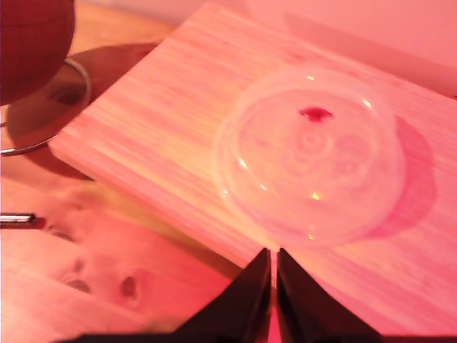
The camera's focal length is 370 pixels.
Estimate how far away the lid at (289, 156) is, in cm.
36.4
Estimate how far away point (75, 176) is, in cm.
52.1
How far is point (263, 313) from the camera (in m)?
0.106
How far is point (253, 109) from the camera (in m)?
0.401
